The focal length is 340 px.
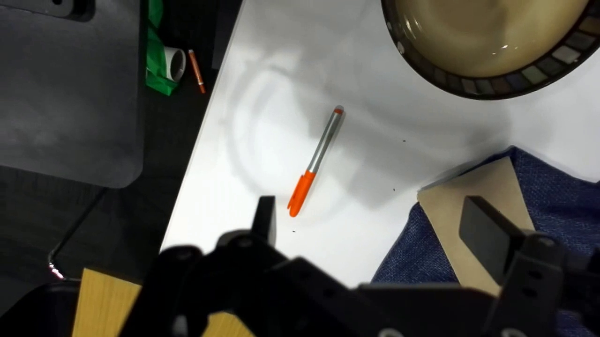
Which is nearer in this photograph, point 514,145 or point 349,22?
point 349,22

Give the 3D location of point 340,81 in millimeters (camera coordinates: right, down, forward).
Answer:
(38, -91, 353)

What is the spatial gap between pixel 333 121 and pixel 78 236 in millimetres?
1271

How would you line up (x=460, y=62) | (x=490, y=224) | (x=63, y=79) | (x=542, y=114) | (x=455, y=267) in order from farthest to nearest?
1. (x=455, y=267)
2. (x=542, y=114)
3. (x=460, y=62)
4. (x=63, y=79)
5. (x=490, y=224)

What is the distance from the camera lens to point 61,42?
0.260 metres

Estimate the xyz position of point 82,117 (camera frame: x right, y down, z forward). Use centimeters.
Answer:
(-17.8, -4.2, 27.8)

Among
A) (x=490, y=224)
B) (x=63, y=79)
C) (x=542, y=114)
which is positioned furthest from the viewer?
(x=542, y=114)

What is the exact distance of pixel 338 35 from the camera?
1.106 feet

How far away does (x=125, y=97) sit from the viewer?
0.890 ft

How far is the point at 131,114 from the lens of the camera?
27.6 centimetres

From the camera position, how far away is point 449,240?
15.86 inches

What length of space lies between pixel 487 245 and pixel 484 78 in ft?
0.788

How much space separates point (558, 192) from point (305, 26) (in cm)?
33.6

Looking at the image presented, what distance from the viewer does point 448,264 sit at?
0.412 metres

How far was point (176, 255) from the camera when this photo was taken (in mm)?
105

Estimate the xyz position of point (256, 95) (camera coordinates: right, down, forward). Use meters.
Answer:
(-0.049, -0.078, 0.359)

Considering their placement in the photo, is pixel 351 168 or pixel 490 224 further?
pixel 351 168

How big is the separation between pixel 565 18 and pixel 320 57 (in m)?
0.221

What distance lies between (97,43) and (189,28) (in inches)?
32.35

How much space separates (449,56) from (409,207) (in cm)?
17.2

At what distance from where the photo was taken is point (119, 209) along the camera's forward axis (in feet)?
3.975

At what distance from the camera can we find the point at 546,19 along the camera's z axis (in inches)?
12.39

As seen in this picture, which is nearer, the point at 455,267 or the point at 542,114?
the point at 542,114
